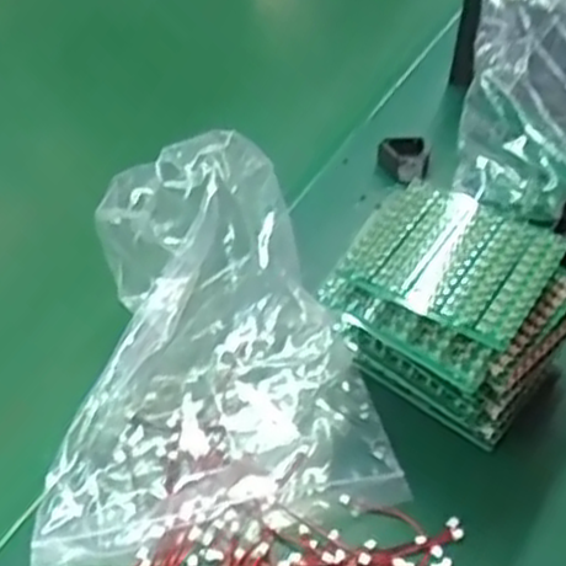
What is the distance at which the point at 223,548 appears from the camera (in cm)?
42.2

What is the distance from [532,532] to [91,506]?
0.704ft

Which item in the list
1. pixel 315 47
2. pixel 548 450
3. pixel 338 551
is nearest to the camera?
pixel 338 551

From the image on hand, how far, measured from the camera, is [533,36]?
24.00 inches

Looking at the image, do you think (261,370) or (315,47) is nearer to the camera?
(261,370)

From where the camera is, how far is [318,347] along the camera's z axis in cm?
49.6

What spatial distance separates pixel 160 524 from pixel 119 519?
0.063 feet

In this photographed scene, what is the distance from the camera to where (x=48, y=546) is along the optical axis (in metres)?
0.414

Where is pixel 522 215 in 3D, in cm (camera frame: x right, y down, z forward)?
(15.7, -4.4, 58.1)

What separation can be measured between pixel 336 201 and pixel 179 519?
0.260m

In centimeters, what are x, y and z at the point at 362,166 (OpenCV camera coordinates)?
(5.6, -8.1, 62.4)

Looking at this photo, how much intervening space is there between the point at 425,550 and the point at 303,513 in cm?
6.0

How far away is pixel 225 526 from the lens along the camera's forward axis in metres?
0.429

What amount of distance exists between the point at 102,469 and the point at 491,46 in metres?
0.389

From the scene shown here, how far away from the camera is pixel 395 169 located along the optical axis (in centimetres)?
61.1

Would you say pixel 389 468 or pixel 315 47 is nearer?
pixel 389 468

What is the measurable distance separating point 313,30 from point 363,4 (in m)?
0.111

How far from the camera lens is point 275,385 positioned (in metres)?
0.486

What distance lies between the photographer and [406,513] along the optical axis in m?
0.440

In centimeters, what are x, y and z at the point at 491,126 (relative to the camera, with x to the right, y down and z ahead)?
(14.4, -10.8, 61.0)

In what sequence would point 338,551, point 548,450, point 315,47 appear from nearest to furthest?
1. point 338,551
2. point 548,450
3. point 315,47

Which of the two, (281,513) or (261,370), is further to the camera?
(261,370)

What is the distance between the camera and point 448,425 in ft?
1.532
